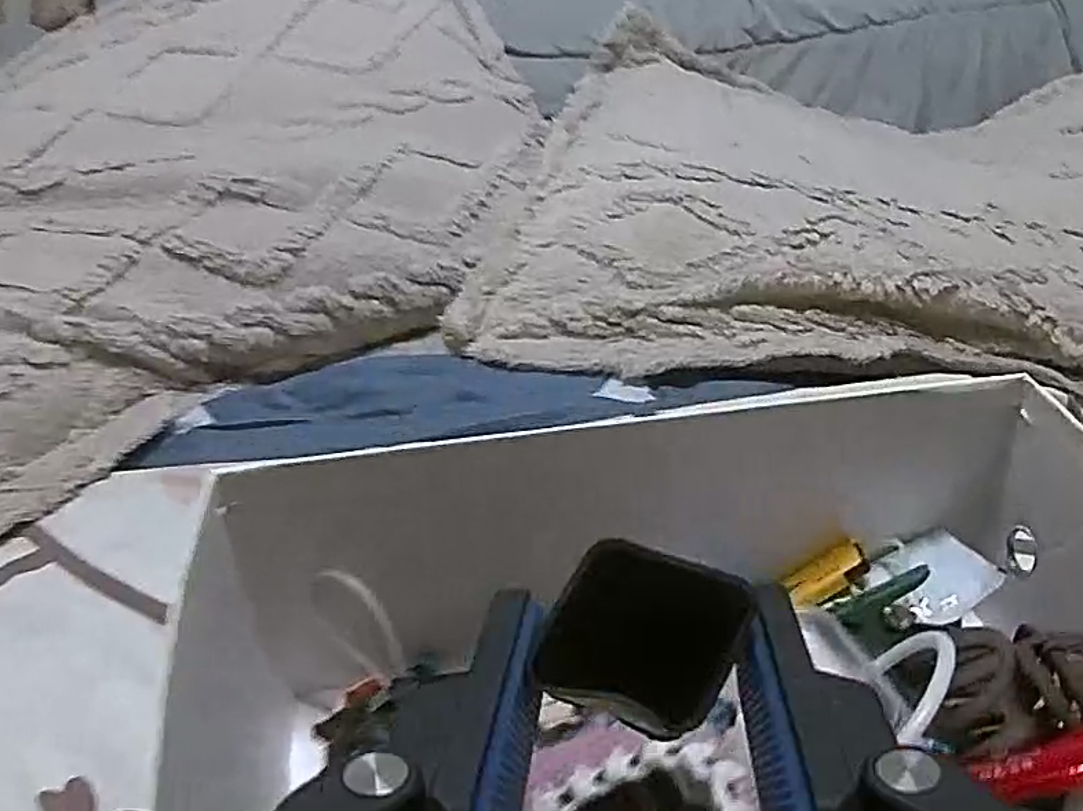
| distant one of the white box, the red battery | the white box |
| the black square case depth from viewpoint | 0.12 m |
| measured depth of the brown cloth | 0.23 m |
